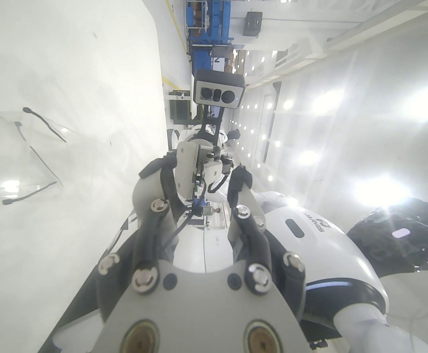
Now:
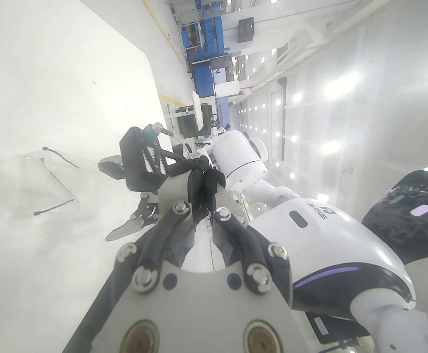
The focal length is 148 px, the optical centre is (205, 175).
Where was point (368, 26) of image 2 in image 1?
[361, 51]
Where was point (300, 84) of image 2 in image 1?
[293, 92]
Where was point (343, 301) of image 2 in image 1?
[329, 312]
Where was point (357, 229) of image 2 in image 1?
[348, 245]
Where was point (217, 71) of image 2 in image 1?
[216, 59]
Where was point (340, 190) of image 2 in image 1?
[309, 197]
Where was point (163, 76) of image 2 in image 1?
[160, 51]
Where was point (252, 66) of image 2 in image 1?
[251, 64]
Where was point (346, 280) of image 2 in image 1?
[337, 293]
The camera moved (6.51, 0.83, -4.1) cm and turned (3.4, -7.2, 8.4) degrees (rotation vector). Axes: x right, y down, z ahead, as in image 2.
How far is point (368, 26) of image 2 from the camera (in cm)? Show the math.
In image 1: (361, 51)
Lens distortion: small
Corrected for the turn = (361, 51) rotated by (-3.4, 7.2, -8.4) degrees = (373, 25)
Disparity in x = 373 - 368 = 5 px, too small to triangulate
Estimated depth ≈ 312.6 cm
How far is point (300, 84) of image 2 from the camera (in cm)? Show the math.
In image 1: (293, 92)
Lens distortion: small
Corrected for the turn = (293, 92) rotated by (-3.4, 7.2, -8.4) degrees = (303, 83)
Disparity in x = 303 - 300 = 3 px, too small to triangulate
Estimated depth ≈ 478.4 cm
